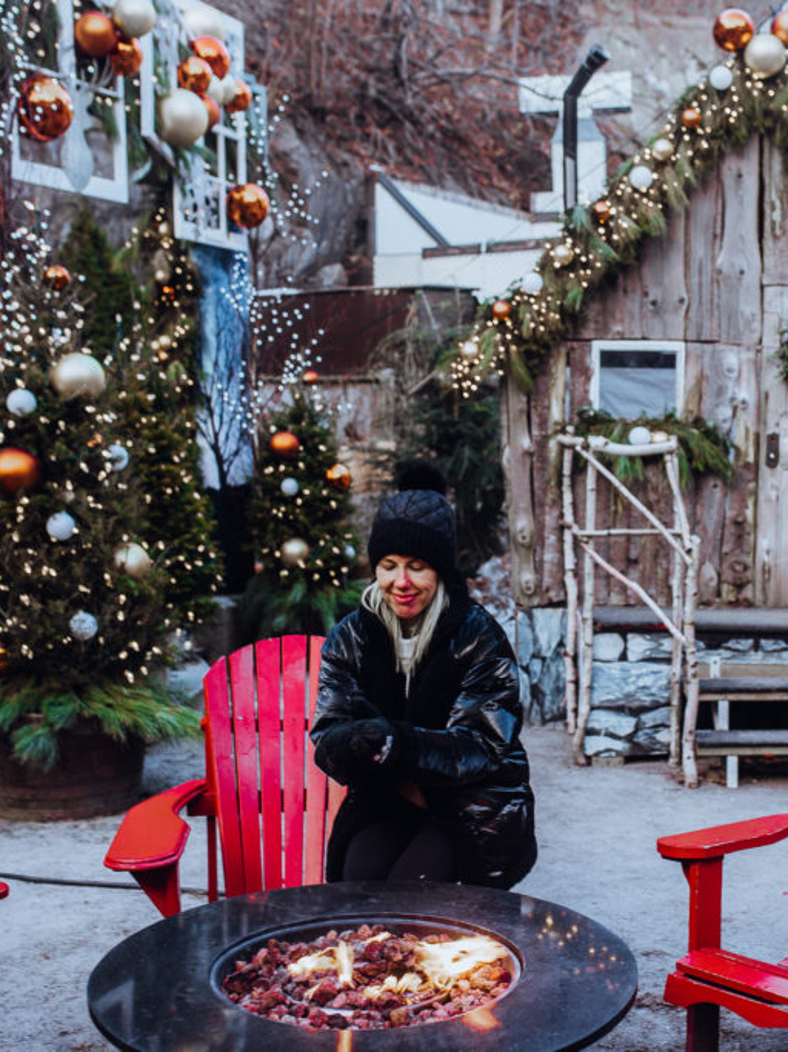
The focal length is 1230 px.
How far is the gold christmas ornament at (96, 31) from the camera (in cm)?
633.6
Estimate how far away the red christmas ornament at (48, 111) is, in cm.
616.4
